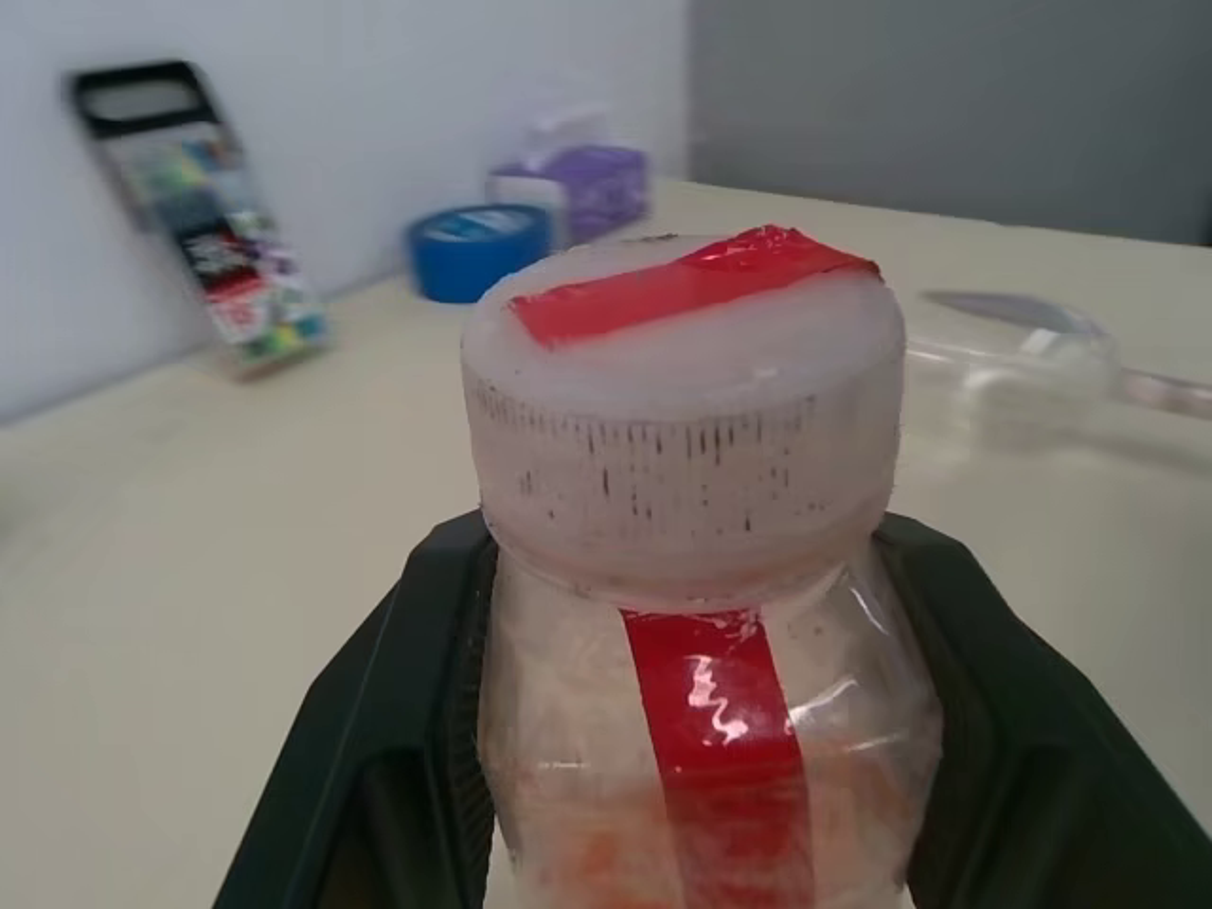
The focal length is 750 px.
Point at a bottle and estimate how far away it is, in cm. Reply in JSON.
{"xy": [712, 720], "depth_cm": 6.3}
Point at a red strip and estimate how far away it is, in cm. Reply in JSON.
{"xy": [767, 256], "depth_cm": 7.1}
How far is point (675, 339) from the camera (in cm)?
6.3
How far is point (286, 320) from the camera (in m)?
0.500
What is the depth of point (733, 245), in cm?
7.3
